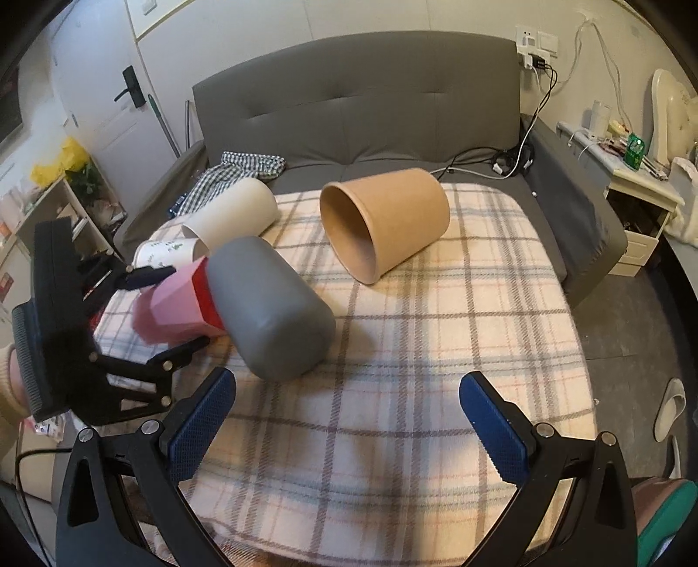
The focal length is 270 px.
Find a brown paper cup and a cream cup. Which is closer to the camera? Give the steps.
Brown paper cup: at (383, 227), depth ~ 18.2 cm
Cream cup: at (235, 213), depth ~ 25.8 cm
Depths: 18.2 < 25.8
Closer: brown paper cup
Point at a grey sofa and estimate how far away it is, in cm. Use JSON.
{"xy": [371, 113], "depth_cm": 69.5}
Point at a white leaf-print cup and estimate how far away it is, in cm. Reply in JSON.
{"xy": [168, 252], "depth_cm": 23.3}
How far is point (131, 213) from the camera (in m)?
0.68
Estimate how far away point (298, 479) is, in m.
0.14
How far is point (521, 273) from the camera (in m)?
0.21
